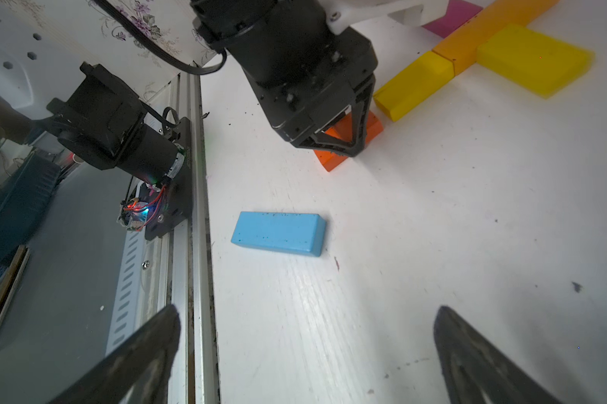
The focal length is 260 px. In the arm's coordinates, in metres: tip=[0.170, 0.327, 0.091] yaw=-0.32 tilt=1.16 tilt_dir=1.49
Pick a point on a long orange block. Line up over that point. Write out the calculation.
Long orange block: pixel (499, 21)
Where the gripper would land: (369, 342)
Gap right in the image ~ 0.141 m
Gap up in the image ~ 0.195 m
Image right, in the arm's axes = (cos(yaw), sin(yaw)) = (cos(-0.32), sin(-0.32)) = (0.949, -0.315)
Image up, in the arm's axes = (-sin(yaw), cos(yaw)) = (0.315, 0.949)
Move = gap right * image right + gap up * image up = 0.141 * (0.949, -0.315) + 0.195 * (0.315, 0.949) = (0.195, 0.141) m
Target = tip + move = (0.170, 0.327) + (0.195, 0.141) = (0.365, 0.468) m
Distance to move = sqrt(0.195**2 + 0.141**2) = 0.241 m
Lined up before moving (within 0.02 m)? 0.241 >= 0.02, so no
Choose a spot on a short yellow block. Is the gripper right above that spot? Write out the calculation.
Short yellow block: pixel (414, 83)
Where the gripper would land: (369, 342)
Gap right in the image ~ 0.070 m
Gap up in the image ~ 0.170 m
Image right, in the arm's axes = (cos(yaw), sin(yaw)) = (cos(-0.32), sin(-0.32)) = (0.949, -0.315)
Image up, in the arm's axes = (-sin(yaw), cos(yaw)) = (0.315, 0.949)
Move = gap right * image right + gap up * image up = 0.070 * (0.949, -0.315) + 0.170 * (0.315, 0.949) = (0.120, 0.139) m
Target = tip + move = (0.170, 0.327) + (0.120, 0.139) = (0.290, 0.466) m
Distance to move = sqrt(0.120**2 + 0.139**2) = 0.184 m
Lined up (within 0.02 m)? 0.184 >= 0.02, so no
